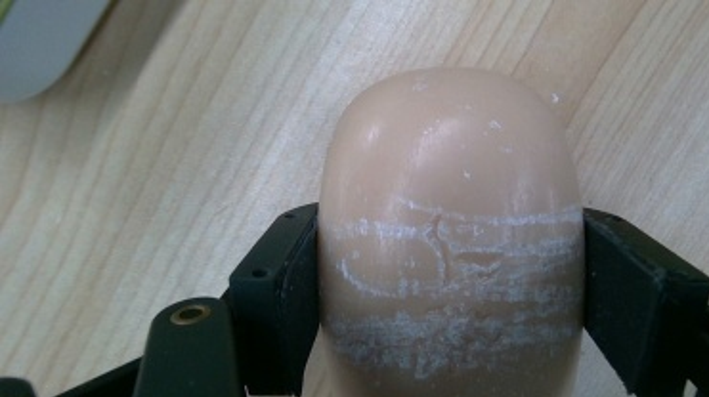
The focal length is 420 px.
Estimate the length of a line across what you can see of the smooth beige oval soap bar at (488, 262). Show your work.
Physical size ≈ 4.8 cm
Edge pixels: (320, 262), (581, 262)
Size in the image = 581 - 320 = 261 px
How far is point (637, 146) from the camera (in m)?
0.111
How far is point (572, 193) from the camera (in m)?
0.076
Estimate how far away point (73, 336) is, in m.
0.118
